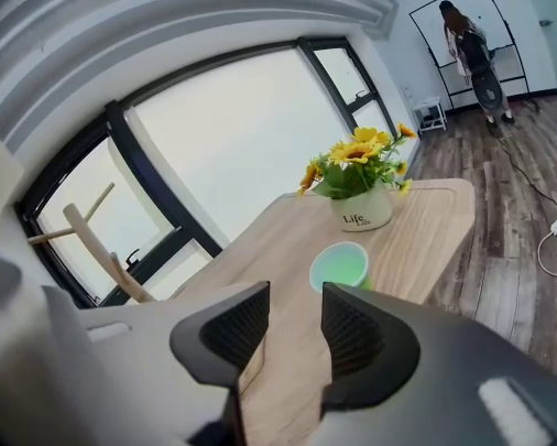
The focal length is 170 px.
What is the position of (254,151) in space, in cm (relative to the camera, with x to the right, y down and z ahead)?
(-17.7, -50.9, 112.3)

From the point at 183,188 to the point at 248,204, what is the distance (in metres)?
0.435

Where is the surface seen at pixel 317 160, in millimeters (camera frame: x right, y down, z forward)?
(78, -126, 312)

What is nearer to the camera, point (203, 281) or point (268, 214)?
point (203, 281)

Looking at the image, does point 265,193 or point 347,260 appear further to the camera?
point 265,193

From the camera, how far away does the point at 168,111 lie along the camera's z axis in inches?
32.90

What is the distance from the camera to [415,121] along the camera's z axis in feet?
5.472

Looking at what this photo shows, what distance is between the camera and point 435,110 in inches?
60.30

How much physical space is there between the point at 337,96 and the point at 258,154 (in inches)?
41.48

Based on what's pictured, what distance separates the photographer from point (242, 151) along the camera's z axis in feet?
3.569

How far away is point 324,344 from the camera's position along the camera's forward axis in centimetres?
19.7

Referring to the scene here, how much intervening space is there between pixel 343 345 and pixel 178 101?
134.1cm

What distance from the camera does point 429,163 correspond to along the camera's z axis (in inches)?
50.50

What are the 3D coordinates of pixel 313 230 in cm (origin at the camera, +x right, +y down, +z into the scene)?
(9.0, 2.1, 42.8)

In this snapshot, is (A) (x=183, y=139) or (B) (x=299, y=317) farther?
(A) (x=183, y=139)

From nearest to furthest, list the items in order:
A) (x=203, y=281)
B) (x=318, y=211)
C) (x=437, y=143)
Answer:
(x=318, y=211) < (x=203, y=281) < (x=437, y=143)

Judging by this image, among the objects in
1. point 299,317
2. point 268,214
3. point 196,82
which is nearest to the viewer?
point 299,317

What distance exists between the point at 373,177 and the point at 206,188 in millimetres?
1009

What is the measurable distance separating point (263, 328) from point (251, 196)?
1104 mm

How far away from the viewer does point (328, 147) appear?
140.5 centimetres

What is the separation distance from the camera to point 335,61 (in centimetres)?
129.8

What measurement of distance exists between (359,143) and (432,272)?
0.780 ft

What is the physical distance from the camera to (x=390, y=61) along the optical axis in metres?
1.350
